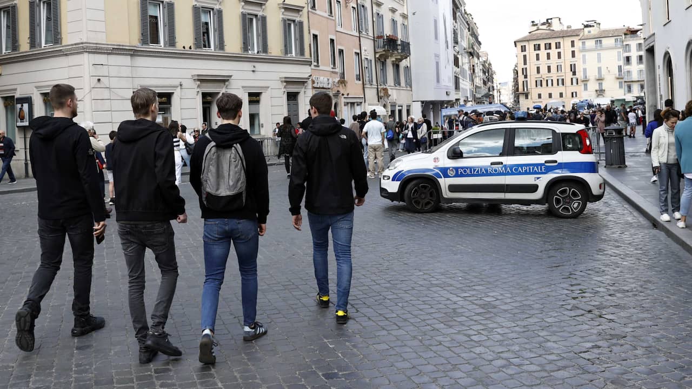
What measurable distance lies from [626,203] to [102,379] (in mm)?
12402

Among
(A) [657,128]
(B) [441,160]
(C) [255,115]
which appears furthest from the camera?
(C) [255,115]

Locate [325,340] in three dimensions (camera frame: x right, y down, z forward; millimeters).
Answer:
(-162, 1139, 5969)

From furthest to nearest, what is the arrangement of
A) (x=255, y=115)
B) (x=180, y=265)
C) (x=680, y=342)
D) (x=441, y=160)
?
(x=255, y=115) > (x=441, y=160) > (x=180, y=265) > (x=680, y=342)

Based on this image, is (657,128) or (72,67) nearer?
(657,128)

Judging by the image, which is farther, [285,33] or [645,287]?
[285,33]

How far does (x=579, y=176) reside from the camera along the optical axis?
13141 millimetres

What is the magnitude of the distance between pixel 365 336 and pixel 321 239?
110 cm

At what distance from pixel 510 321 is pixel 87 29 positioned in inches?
992

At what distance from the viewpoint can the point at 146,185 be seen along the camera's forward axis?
17.9 ft

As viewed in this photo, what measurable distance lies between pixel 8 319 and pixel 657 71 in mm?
31537

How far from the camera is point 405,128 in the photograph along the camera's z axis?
2953 cm

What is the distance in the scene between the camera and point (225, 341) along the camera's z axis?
6.03 meters

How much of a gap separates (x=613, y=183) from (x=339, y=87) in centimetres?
2977

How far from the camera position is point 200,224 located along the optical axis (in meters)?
13.6

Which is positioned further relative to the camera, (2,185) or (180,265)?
(2,185)

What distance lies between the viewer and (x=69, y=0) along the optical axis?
93.3ft

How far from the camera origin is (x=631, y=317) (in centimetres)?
646

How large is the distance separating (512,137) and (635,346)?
26.8 ft

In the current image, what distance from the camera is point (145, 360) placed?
5.49 meters

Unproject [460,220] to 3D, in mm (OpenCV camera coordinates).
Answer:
(1959, 447, 13062)

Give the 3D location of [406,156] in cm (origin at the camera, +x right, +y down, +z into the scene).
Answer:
(113, -70, 1432)

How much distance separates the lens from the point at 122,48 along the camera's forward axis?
29.2 m
